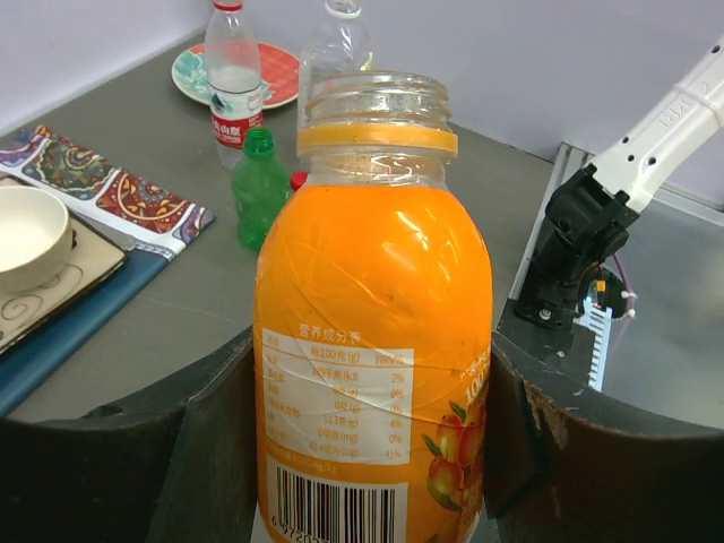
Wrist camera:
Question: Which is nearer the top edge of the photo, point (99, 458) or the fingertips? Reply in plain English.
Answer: The fingertips are nearer the top of the photo than point (99, 458).

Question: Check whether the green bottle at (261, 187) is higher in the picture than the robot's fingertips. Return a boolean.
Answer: True.

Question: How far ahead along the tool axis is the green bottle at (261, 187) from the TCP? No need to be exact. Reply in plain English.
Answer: Ignoring sideways offset, the green bottle at (261, 187) is ahead of the fingertips along the gripper's axis by 28 centimetres.

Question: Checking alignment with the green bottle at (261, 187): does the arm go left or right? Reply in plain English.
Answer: Measured against the claw, the green bottle at (261, 187) lies left.

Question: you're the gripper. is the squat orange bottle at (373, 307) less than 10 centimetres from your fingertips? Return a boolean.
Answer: true

